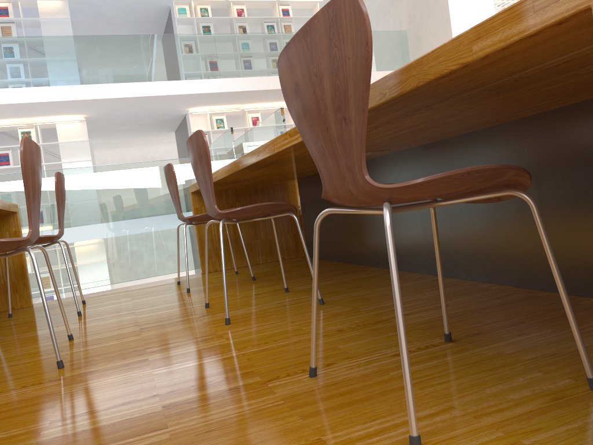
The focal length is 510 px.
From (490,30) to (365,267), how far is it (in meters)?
2.06

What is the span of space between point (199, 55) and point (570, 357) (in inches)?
318

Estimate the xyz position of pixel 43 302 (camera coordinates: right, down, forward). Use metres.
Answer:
(-0.75, 0.24, 1.52)

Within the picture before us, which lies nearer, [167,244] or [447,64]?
[447,64]

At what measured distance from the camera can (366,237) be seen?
8.97 feet

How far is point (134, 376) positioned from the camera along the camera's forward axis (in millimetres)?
1321

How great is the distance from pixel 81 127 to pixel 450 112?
8.51 metres

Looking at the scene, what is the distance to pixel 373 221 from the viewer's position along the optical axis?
2636 millimetres

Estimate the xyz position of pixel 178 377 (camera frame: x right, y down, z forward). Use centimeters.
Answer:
(-29, 38, 127)

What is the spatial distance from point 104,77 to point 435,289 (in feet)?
23.7

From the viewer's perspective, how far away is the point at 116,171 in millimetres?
3339

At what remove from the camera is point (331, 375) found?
3.70ft

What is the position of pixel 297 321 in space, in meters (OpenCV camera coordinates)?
(0.00, 0.33, 1.70)

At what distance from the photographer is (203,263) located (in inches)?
138

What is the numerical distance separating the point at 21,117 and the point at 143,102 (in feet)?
6.33

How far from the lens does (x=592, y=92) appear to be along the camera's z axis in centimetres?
127

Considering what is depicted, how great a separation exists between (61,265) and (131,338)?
1.68 meters

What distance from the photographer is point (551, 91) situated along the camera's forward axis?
1.16 meters

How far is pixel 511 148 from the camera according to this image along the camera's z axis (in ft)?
5.53

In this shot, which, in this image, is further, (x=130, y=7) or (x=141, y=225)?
(x=130, y=7)

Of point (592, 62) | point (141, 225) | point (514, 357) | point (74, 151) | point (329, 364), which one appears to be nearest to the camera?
point (592, 62)

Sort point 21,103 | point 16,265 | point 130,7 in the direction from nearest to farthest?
1. point 16,265
2. point 21,103
3. point 130,7
